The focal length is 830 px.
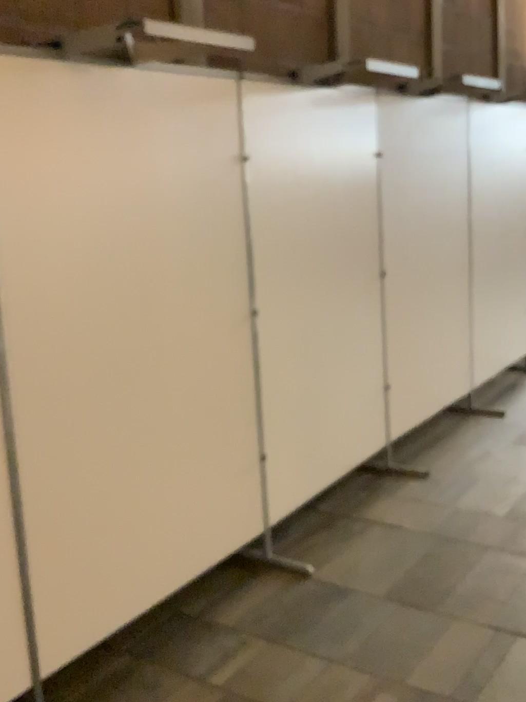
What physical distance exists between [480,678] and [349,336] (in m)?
1.76

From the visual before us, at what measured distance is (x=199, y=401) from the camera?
3.05 m

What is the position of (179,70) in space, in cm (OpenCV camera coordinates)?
(-28, -97, 281)

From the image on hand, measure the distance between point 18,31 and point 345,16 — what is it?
90.1 inches

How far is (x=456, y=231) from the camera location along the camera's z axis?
4.99 metres

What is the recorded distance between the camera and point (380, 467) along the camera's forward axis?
4.45m

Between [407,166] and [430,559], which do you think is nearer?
[430,559]

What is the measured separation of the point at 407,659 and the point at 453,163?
10.2 feet

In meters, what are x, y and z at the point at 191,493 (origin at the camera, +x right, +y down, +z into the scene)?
(-0.26, 0.52, 3.06)

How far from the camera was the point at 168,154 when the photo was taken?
281 cm

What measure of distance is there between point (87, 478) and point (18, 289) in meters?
0.66

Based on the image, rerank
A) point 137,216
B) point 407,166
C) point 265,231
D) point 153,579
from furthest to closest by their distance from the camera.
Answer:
point 407,166 → point 265,231 → point 153,579 → point 137,216

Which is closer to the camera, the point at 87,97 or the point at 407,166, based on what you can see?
the point at 87,97

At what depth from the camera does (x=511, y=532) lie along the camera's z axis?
3.62 meters

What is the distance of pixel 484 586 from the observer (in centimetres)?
317

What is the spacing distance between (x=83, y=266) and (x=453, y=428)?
305 cm

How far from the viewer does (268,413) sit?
11.2ft

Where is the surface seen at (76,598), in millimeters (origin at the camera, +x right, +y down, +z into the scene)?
(-581, 766, 2587)

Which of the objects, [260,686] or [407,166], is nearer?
[260,686]

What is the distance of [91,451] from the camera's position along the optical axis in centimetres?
260

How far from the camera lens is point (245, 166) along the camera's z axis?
3193 mm

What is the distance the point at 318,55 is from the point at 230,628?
2.74 m

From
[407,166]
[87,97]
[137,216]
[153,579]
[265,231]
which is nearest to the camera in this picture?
[87,97]
